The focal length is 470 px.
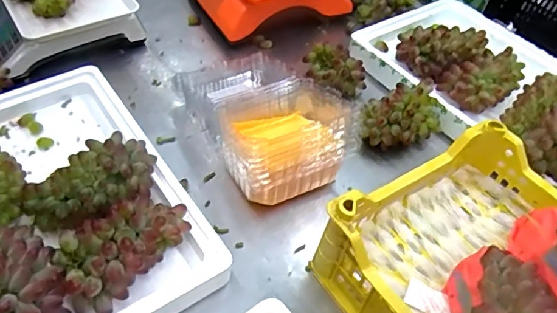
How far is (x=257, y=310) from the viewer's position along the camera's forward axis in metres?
0.533

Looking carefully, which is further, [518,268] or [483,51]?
[483,51]

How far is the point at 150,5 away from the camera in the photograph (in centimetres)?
97.7

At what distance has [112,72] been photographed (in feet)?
2.887

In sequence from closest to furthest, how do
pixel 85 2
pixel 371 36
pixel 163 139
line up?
pixel 163 139, pixel 85 2, pixel 371 36

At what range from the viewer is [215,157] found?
73.7cm

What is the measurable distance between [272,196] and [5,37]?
21.91 inches

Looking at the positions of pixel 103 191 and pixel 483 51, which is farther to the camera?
pixel 483 51

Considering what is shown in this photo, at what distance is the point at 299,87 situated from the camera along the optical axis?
0.737m

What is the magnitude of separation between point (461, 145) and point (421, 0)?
53.0cm

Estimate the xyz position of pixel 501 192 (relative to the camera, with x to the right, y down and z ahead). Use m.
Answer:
(0.307, 0.050, 0.686)

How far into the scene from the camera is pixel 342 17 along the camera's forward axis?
0.997 m

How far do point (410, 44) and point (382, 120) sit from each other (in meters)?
0.200

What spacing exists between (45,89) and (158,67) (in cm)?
20.5

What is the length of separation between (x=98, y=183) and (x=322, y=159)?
0.974 ft

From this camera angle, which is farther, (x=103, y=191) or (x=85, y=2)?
(x=85, y=2)

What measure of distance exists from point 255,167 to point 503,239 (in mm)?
334

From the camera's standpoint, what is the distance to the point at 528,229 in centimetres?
61.0

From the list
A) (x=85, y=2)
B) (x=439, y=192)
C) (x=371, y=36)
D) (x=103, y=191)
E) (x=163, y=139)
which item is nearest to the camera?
(x=103, y=191)

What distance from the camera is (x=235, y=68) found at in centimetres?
82.7

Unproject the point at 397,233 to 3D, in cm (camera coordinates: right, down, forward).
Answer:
(15.2, 10.0, 62.5)

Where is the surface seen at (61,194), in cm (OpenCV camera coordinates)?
(-27.1, 4.8, 56.2)

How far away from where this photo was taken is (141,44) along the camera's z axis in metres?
0.889
